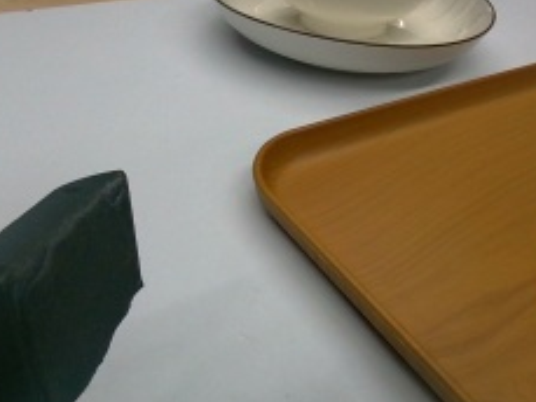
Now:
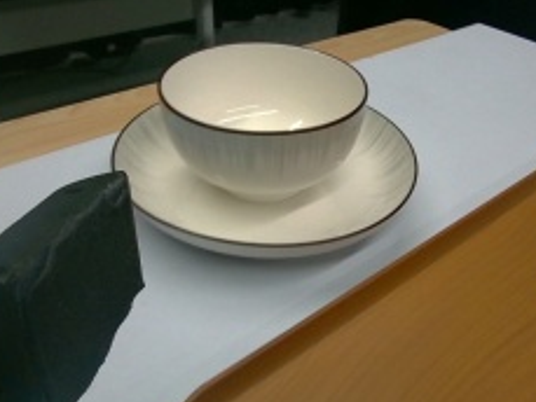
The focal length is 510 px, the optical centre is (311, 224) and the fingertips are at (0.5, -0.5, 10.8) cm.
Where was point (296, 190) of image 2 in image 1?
[378, 18]
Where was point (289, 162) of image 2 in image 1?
out of view
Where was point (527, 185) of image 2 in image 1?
out of view
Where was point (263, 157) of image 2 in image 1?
out of view
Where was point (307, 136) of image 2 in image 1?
out of view
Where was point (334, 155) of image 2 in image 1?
out of view
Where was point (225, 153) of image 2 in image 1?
out of view
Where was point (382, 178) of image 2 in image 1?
[458, 30]
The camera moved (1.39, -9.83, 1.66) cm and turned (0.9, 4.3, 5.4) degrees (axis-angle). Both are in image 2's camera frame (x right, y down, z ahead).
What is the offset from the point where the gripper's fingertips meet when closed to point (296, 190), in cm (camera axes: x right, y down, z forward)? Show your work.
In image 1: (378, 18)
Lens distortion: small
With the camera's turn undone = (378, 18) rotated by (-0.9, -4.3, -5.4) degrees = (320, 25)
Parallax in y = 25 - 190 = -165 px
Pixels from centre = 25 - 224 = -199 px
Depth = (focal length * move down - pixels from centre * move ahead) / parallax = (510 * (-9.83) - (-199) * 1.66) / (-165) = (-5013.3 - (-330.34)) / (-165) = -4682.96 / (-165) = 28.4 cm
Right of the camera = (x - centre x) * depth / focal length = (296 - 311) * 28.4 / 510 = -0.8 cm
Down from the camera = (y - centre y) * depth / focal length = (190 - 224) * 28.4 / 510 = -1.9 cm
From the fingertips = (right, down, depth) - fingertips = (-0.8, -1.9, 28.4) - (0.5, -0.5, 10.8) = (-1.3, -1.4, 17.6) cm
Is that point where the fingertips would close? no
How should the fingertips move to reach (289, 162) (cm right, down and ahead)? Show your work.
In image 1: out of view, so can't triangulate
Depth by eye ≈ 25.6 cm
Right of the camera = (x - centre x) * depth / focal length = (289 - 311) * 25.6 / 510 = -1.1 cm
Down from the camera = (y - centre y) * depth / focal length = (162 - 224) * 25.6 / 510 = -3.1 cm
From the fingertips = (right, down, depth) - fingertips = (-1.1, -3.1, 25.6) - (0.5, -0.5, 10.8) = (-1.6, -2.6, 14.8) cm
Is that point where the fingertips would close? no
